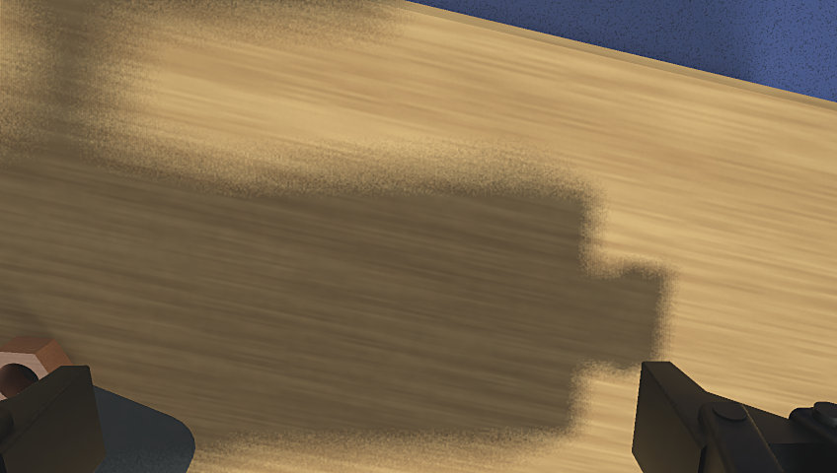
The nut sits 3.4 inches from the gripper's fingertips.
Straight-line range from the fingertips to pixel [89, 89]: 3.6 inches.
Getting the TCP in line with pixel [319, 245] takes 0.5 inches to the left and 0.8 inches up.
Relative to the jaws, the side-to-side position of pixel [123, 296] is 2.4 inches to the left.
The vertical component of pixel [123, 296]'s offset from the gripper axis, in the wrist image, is 0.3 inches up.
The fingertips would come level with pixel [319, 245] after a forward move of 1.5 inches.
